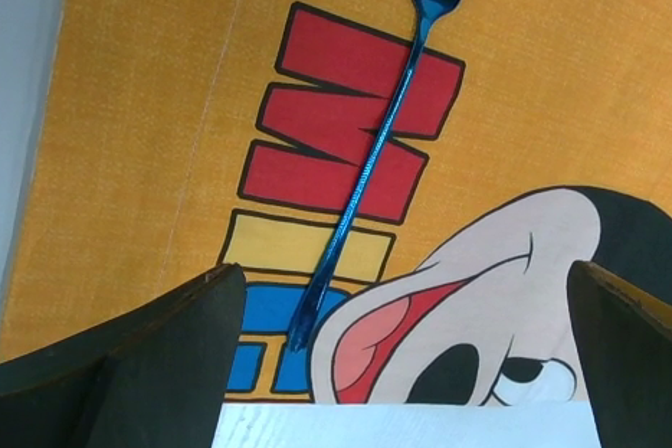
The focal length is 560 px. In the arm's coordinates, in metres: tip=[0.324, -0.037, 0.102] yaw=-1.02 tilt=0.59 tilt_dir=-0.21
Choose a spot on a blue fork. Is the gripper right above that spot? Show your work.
Blue fork: at (390, 124)
Going straight down, the gripper lands at: (314, 166)
Error right in the picture: about 0.032 m
Error up in the picture: about 0.013 m
Picture right, in the arm's axes = (cos(yaw), sin(yaw)) = (cos(-1.02), sin(-1.02)) = (0.523, -0.852)
Picture up, in the arm's axes = (-sin(yaw), cos(yaw)) = (0.852, 0.523)
Move = error right * picture right + error up * picture up = 0.032 * (0.523, -0.852) + 0.013 * (0.852, 0.523) = (0.028, -0.020) m
Goal = tip + move = (0.324, -0.037) + (0.028, -0.020) = (0.352, -0.057) m
Distance to move = sqrt(0.028^2 + (-0.020)^2) = 0.034 m
Lined up (within 0.02 m)? 0.034 >= 0.02, so no
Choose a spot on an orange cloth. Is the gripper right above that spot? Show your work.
Orange cloth: at (623, 48)
Going straight down, the gripper lands at: (314, 166)
Error right in the picture: about 0.145 m
Error up in the picture: about 0.034 m
Picture right, in the arm's axes = (cos(yaw), sin(yaw)) = (cos(-1.02), sin(-1.02)) = (0.523, -0.852)
Picture up, in the arm's axes = (-sin(yaw), cos(yaw)) = (0.852, 0.523)
Move = error right * picture right + error up * picture up = 0.145 * (0.523, -0.852) + 0.034 * (0.852, 0.523) = (0.105, -0.106) m
Goal = tip + move = (0.324, -0.037) + (0.105, -0.106) = (0.429, -0.143) m
Distance to move = sqrt(0.105^2 + (-0.106)^2) = 0.149 m
Lined up (within 0.02 m)? 0.149 >= 0.02, so no
